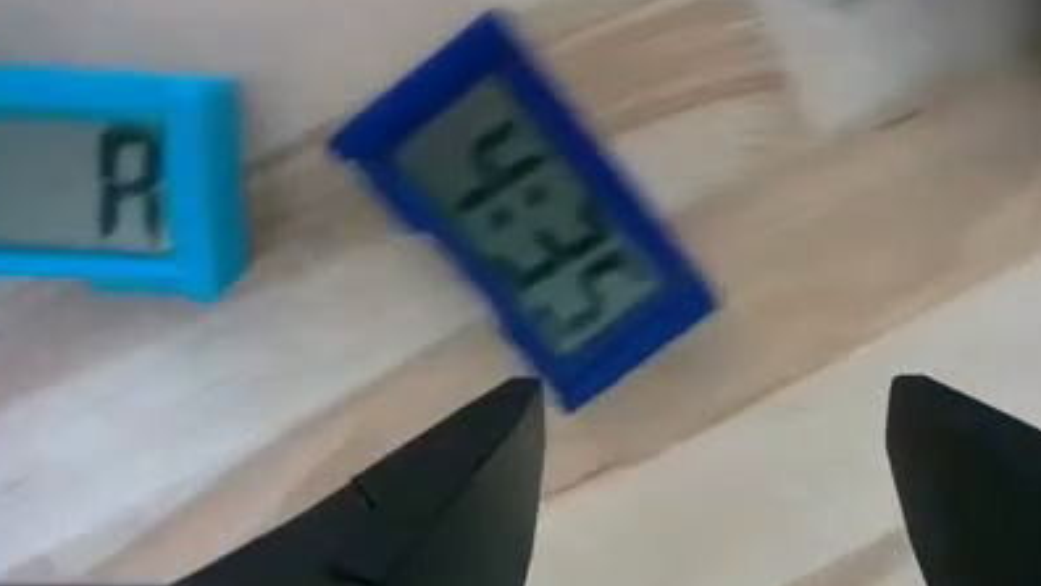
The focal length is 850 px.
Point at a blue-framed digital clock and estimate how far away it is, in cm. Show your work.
Location: (477, 156)
Endpoints: (411, 76), (635, 364)
Size in the image = sqrt((635 - 411)^2 + (364 - 76)^2) = 365 px
Actual size ≈ 6.4 cm
Depth = focal length * actual size / size in the image = 850 * 6.4 / 365 = 14.9 cm
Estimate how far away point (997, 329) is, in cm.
17.3
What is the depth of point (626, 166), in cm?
15.3
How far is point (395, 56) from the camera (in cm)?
14.3
